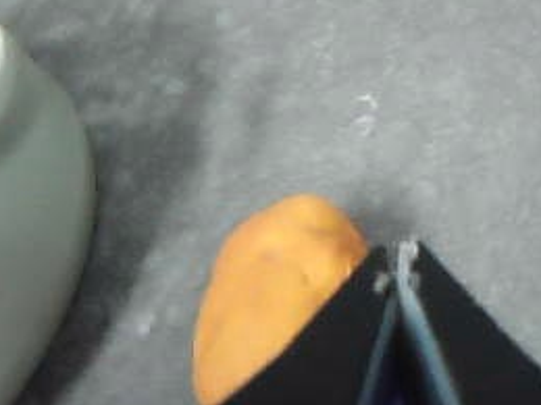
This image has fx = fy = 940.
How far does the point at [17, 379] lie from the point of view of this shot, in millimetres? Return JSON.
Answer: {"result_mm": 379}
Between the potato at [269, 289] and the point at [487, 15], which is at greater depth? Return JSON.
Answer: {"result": "point at [487, 15]"}
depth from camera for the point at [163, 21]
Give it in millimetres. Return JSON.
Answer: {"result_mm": 499}
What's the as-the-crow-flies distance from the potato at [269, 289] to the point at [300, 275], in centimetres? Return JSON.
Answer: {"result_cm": 1}
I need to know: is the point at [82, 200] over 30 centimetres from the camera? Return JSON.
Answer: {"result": true}
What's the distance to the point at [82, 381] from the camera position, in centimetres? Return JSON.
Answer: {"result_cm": 40}
